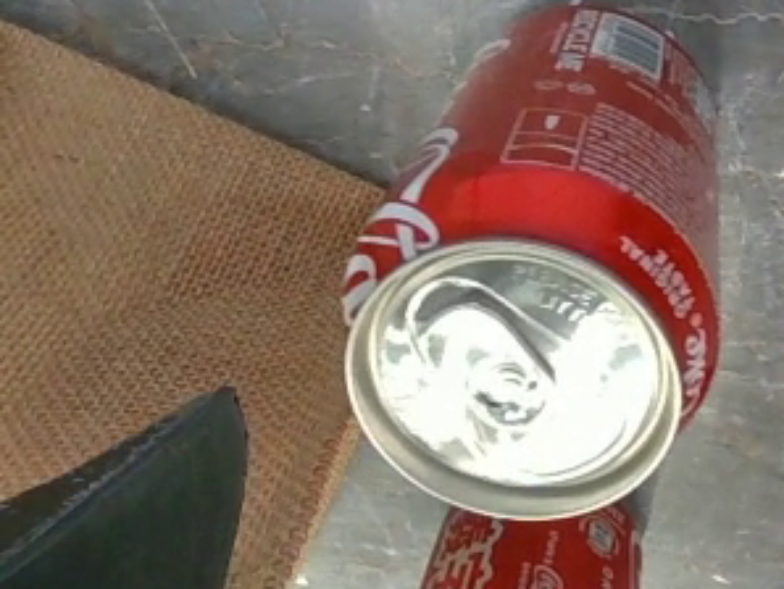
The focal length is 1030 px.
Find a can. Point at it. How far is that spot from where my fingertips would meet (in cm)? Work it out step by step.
Where the fingertips would meet: pixel (513, 427), depth ≈ 14.9 cm
Can: pixel (530, 274), depth ≈ 15.4 cm
Forward = object depth - fingertip depth = 15.4 - 14.9 = 0.5 cm
Right of the fingertips ≈ 0.2 cm
Down from the fingertips ≈ -2.2 cm
Distance = √(forward² + right² + down²) = √(0.5² + 0.2² + (-2.2)²) = 2.3 cm
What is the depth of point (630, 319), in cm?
15.6
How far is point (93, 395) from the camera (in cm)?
21.5
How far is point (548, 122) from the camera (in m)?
0.173
